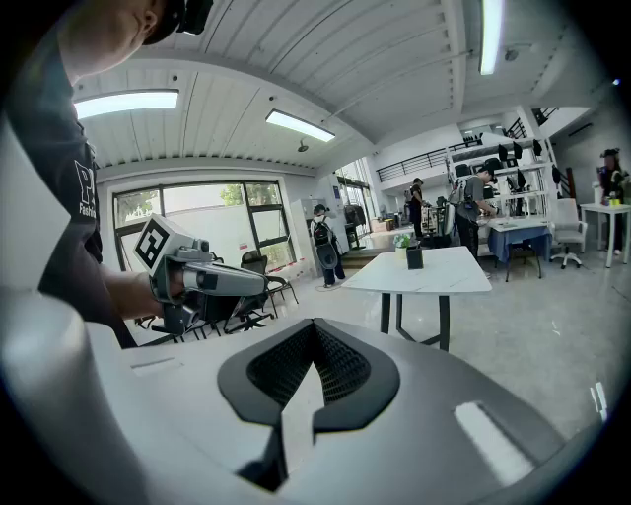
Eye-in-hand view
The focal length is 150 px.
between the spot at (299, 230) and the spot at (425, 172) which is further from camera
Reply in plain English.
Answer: Farther: the spot at (425, 172)
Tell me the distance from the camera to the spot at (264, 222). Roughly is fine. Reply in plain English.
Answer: Roughly 3.4 m.
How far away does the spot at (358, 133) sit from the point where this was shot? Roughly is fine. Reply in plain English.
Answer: Close to 2.4 m.
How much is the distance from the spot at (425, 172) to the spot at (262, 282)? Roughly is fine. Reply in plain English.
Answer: Estimated: 8.3 m.
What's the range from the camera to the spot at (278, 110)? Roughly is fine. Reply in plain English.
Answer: Its depth is about 1.3 m.
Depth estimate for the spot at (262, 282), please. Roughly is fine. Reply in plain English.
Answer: 0.2 m, roughly.
